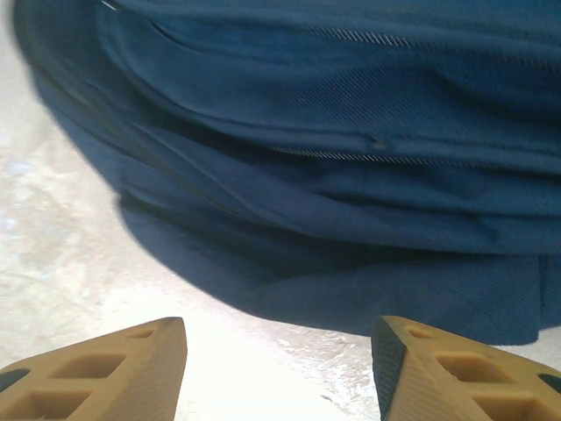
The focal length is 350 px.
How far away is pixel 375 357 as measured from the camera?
3.64 inches

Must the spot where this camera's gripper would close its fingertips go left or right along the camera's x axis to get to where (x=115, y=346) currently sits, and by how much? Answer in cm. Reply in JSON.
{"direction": "left", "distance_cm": 3.6}

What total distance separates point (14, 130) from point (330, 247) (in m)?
0.20

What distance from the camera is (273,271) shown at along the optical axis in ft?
0.48

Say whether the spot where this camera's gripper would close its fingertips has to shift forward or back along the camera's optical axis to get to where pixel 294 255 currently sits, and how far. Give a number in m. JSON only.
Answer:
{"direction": "forward", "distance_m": 0.050}

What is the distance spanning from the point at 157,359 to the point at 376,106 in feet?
0.28

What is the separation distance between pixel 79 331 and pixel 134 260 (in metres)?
0.05

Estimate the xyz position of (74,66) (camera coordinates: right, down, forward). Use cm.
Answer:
(-8.3, -5.8, 14.0)

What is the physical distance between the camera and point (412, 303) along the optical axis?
125 millimetres

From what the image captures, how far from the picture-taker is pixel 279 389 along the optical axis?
0.17 m

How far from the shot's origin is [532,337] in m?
0.12

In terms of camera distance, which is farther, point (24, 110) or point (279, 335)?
point (24, 110)

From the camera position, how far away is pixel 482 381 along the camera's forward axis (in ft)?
0.23

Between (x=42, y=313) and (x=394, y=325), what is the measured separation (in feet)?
0.65

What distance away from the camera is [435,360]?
6.8 centimetres

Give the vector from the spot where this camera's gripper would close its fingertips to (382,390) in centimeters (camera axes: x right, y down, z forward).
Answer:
(2.6, 1.3, -0.6)

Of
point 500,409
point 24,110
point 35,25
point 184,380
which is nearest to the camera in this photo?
point 500,409

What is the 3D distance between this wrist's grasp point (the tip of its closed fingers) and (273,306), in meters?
0.05

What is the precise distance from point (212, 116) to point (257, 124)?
0.055ft

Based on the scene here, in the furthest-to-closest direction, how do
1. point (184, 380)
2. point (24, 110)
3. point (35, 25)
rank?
1. point (24, 110)
2. point (184, 380)
3. point (35, 25)

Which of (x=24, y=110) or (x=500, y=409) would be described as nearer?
(x=500, y=409)

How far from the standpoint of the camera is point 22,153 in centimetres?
20.2

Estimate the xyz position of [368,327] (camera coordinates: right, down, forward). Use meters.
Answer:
(0.035, 0.046, 0.133)

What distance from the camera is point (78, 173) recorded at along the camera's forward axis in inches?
7.64

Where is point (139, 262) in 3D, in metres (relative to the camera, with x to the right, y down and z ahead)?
(-0.074, 0.029, 0.183)

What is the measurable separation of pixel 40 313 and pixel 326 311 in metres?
0.16

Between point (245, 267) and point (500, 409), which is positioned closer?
point (500, 409)
